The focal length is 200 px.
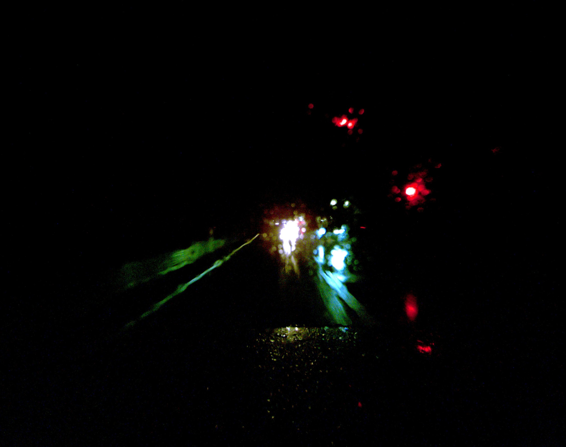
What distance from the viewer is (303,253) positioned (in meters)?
10.4

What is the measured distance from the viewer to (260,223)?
60926 mm

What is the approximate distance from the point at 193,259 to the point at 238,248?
495 cm

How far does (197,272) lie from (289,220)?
4194 cm

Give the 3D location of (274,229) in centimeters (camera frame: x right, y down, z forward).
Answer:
(-184, 72, 3741)

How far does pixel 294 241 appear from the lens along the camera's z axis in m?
16.5

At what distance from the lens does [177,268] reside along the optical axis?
6079mm

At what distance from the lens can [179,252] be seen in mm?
6257

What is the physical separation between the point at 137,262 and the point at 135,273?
0.23 m

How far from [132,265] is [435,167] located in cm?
1309

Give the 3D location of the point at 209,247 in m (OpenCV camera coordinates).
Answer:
(-3.26, 0.96, 8.74)

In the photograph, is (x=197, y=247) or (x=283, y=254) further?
(x=283, y=254)

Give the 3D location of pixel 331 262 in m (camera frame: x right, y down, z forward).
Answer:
(1.95, 1.51, 8.11)

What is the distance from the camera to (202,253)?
317 inches

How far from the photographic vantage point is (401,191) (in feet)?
113

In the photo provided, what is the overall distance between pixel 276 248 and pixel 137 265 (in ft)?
28.6

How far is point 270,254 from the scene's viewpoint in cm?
1028

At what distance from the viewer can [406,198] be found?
414 inches

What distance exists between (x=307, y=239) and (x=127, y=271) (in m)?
49.1
